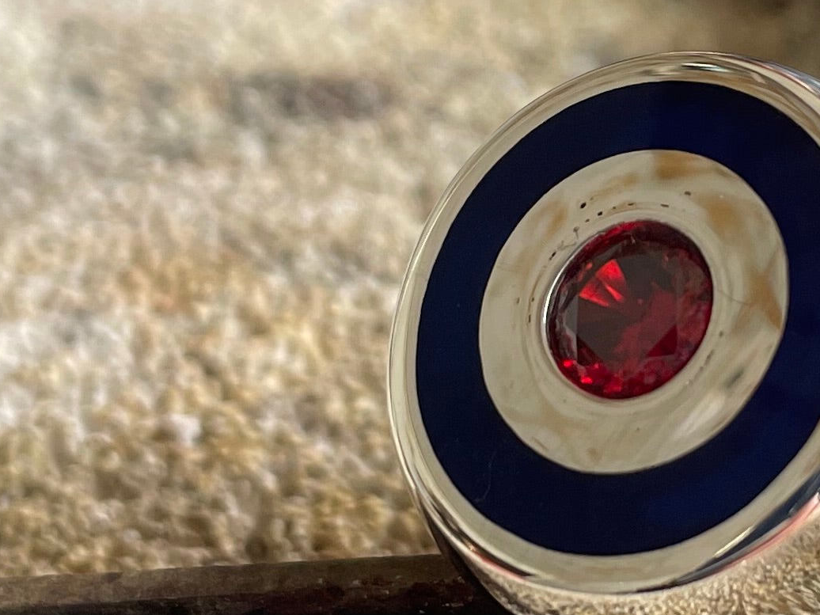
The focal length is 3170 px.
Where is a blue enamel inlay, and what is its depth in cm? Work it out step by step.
Location: (768, 401)
Endpoints: (506, 529), (787, 114)
Apparent size = √((787 − 506)² + (529 − 114)²) = 501 px
True size ≈ 1.7 cm
Depth = focal length × true size ÷ apparent size = 3170 × 1.7 ÷ 501 = 10.8 cm
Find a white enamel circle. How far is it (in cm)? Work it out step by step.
Location: (720, 344)
Endpoints: (535, 449), (736, 175)
Apparent size = √((736 − 535)² + (449 − 175)²) = 340 px
True size ≈ 1.2 cm
Depth = focal length × true size ÷ apparent size = 3170 × 1.2 ÷ 340 = 11.2 cm
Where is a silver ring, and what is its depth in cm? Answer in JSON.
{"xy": [733, 370], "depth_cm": 10.8}
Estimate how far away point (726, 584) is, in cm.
10.6
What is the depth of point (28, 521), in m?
0.131
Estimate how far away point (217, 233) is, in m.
0.150
